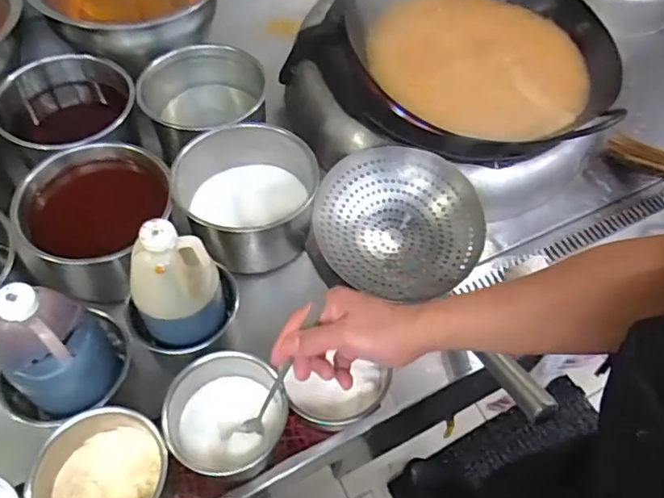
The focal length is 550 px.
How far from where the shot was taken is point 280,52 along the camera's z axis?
1.254 metres

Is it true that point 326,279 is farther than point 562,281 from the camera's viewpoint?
Yes

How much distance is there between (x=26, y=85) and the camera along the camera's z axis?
77.7 centimetres

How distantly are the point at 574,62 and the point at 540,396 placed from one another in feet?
1.876

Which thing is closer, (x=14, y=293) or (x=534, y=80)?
(x=14, y=293)

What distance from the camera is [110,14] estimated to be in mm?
1021

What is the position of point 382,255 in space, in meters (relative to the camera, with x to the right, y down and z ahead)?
(0.076, 0.009, 0.824)

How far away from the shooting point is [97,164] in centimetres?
71.5

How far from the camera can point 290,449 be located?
63.5 centimetres

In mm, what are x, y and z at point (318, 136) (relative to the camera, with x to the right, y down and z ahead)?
(-23, -192, 929)

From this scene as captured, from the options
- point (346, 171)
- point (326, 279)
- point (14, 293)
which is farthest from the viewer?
point (346, 171)

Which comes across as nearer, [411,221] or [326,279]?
[326,279]

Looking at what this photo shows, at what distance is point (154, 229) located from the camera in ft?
1.651

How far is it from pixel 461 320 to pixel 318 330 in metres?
0.131

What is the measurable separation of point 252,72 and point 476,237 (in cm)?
42.3

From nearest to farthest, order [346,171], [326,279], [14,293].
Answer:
[14,293] → [326,279] → [346,171]

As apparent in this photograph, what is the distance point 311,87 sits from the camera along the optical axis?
92.3 cm

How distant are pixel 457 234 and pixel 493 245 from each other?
10.7cm

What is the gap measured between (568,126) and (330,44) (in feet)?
1.304

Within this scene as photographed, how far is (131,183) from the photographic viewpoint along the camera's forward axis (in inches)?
30.82

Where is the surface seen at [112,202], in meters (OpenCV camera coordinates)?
(-0.311, -0.066, 0.787)

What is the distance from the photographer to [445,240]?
816mm

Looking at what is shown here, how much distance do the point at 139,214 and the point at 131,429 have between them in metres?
0.327
